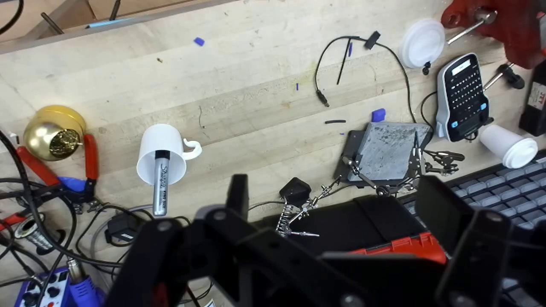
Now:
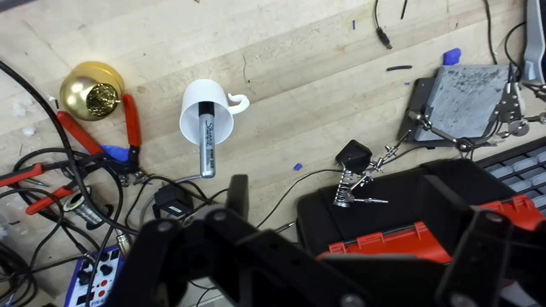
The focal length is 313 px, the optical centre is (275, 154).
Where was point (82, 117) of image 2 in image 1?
[43, 157]
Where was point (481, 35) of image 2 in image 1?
[402, 99]
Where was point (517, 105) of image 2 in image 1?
[419, 166]
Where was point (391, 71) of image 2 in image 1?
[329, 124]
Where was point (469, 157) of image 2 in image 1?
[392, 195]
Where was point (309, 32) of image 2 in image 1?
[258, 90]
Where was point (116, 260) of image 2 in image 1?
[64, 282]
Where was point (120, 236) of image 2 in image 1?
[70, 261]
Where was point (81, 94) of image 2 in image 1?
[44, 138]
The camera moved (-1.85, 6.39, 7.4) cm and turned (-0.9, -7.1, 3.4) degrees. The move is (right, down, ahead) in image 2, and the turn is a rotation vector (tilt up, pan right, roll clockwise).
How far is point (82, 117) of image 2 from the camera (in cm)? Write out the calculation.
Same point in image 1: (43, 157)
Lens distortion: small
Without the rotation = (43, 157) rotated by (0.9, 7.1, -3.4) degrees = (99, 164)
Disparity in y = 164 − 117 = 47 px
Pixels from centre = 164 − 154 = 10 px
Depth = (focal length × move down − pixels from centre × move ahead) / disparity = (313 × 6.39 − 10 × 7.4) / 47 = (2000.07 − 74) / 47 = 1926.07 / 47 = 41.0 cm
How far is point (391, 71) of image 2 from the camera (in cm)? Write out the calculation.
Same point in image 1: (329, 124)
Lens distortion: small
Without the rotation = (329, 124) rotated by (0.9, 7.1, -3.4) degrees = (368, 114)
Disparity in y = 114 − 71 = 43 px
Pixels from centre = 114 − 154 = -40 px
Depth = (focal length × move down − pixels from centre × move ahead) / disparity = (313 × 6.39 − (-40) × 7.4) / 43 = (2000.07 − (-296)) / 43 = 2296.07 / 43 = 53.4 cm
